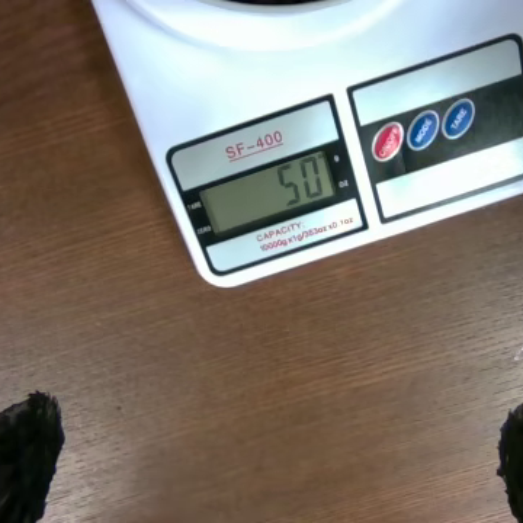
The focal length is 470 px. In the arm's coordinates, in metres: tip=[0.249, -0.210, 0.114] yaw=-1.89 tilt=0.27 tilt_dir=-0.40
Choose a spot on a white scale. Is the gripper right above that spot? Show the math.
White scale: at (339, 115)
Spot straight below the gripper: (282, 286)
Gap right in the picture: about 0.020 m
Gap up in the picture: about 0.073 m
Picture right, in the arm's axes = (cos(yaw), sin(yaw)) = (cos(-1.89), sin(-1.89)) = (-0.314, -0.949)
Picture up, in the arm's axes = (-sin(yaw), cos(yaw)) = (0.949, -0.314)
Move = gap right * picture right + gap up * picture up = 0.020 * (-0.314, -0.949) + 0.073 * (0.949, -0.314) = (0.063, -0.042) m
Goal = tip + move = (0.249, -0.210) + (0.063, -0.042) = (0.312, -0.252) m
Distance to move = sqrt(0.063^2 + (-0.042)^2) = 0.076 m
Lined up (within 0.02 m)? 0.076 >= 0.02, so no
